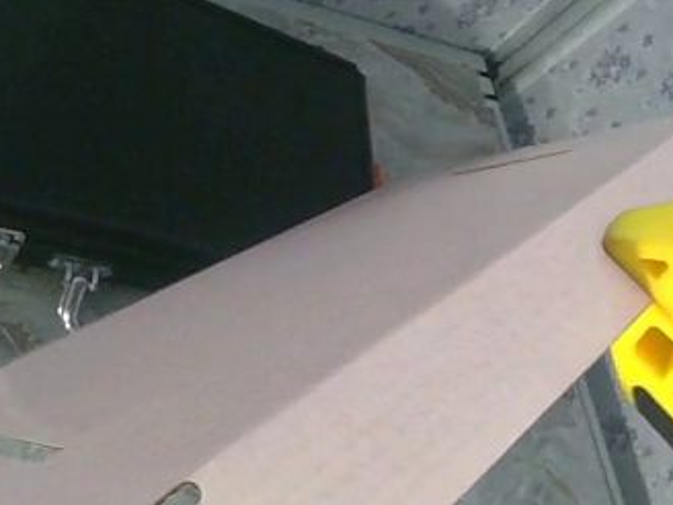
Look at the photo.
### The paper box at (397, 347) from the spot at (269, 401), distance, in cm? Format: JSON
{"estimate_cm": 2.4}

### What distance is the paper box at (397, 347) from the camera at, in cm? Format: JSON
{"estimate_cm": 14.2}

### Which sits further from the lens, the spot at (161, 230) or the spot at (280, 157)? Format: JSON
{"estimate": "spot at (280, 157)"}

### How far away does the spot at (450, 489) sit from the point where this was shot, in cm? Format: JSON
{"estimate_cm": 12.7}

